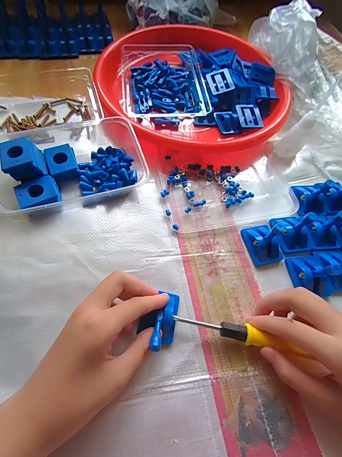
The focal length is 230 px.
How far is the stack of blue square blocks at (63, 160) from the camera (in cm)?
29.4
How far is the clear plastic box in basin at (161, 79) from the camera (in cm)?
36.4
